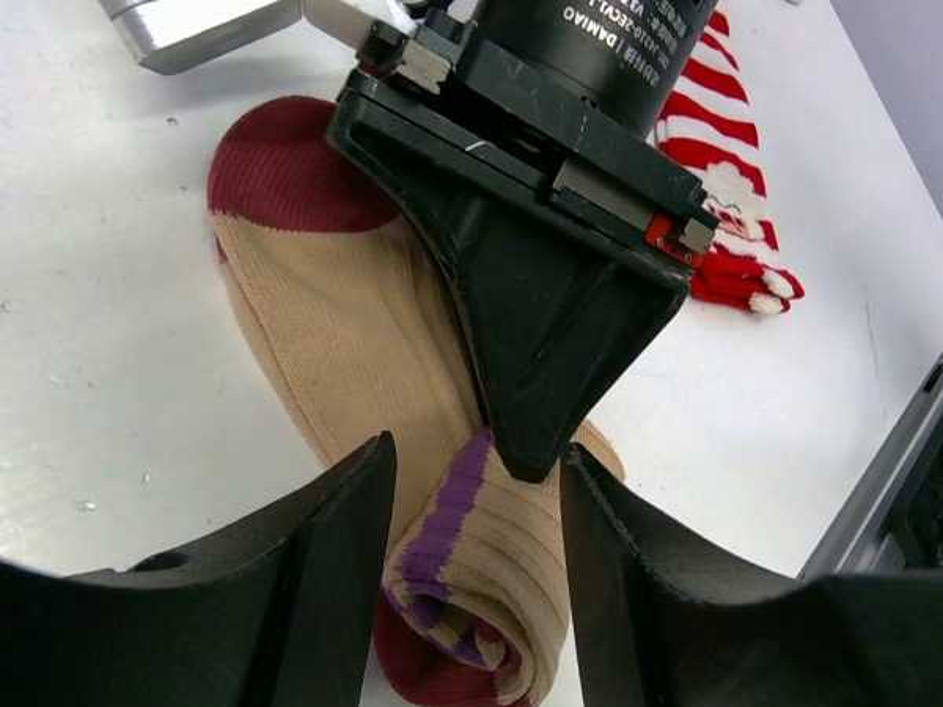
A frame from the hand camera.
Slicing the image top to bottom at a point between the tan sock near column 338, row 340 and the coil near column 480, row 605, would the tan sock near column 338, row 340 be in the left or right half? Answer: left
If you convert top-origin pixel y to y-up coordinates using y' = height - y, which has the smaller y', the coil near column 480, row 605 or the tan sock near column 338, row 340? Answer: the coil
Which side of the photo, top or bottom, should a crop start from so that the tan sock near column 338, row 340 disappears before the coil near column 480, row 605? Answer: top
